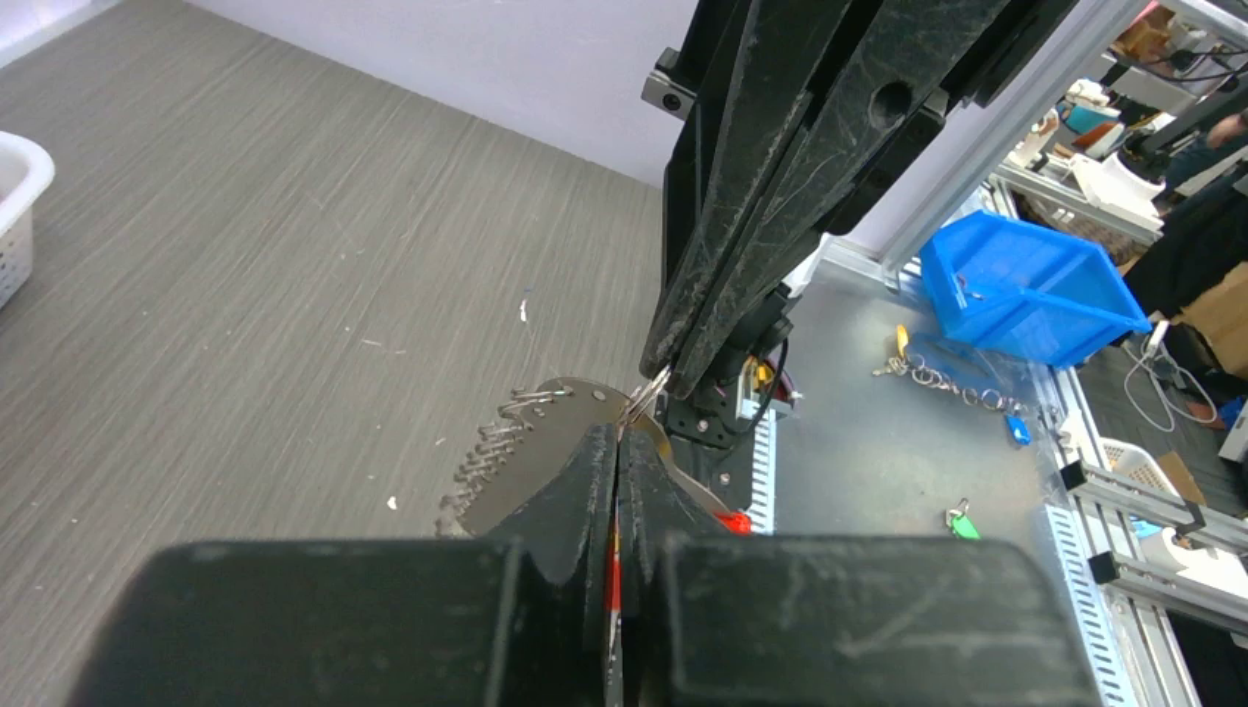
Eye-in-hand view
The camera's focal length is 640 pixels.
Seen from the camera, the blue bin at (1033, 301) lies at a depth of 76.1 cm.
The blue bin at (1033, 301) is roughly 18.3 cm across.
